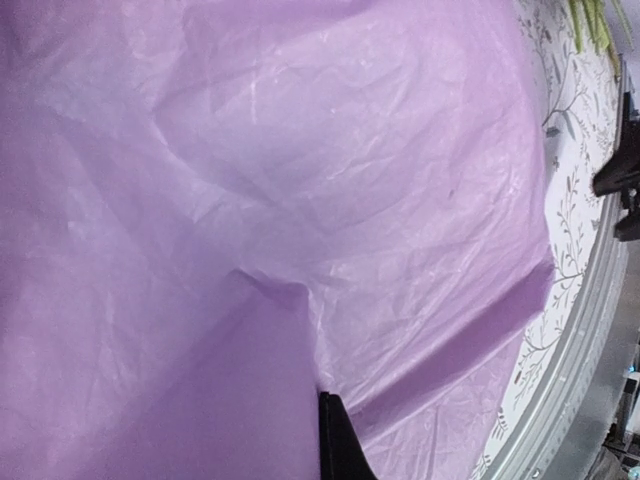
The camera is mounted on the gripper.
**Question:** From where this photo was taken, how far away is the surface at (x=465, y=251)?
**Answer:** 11.6 centimetres

**Question:** Determine the distance from the surface at (x=372, y=462) to the surface at (x=135, y=206).
**Answer:** 10.8 centimetres

**Question:** Estimate how far from the lens the surface at (x=436, y=56) is.
**Answer:** 11.3 centimetres

**Question:** Please estimate how far the surface at (x=306, y=378) lies from the surface at (x=436, y=56).
**Answer:** 12.1 centimetres

**Question:** If I'm looking through this camera, how far away is the surface at (x=306, y=378)?
**Answer:** 9.0 centimetres

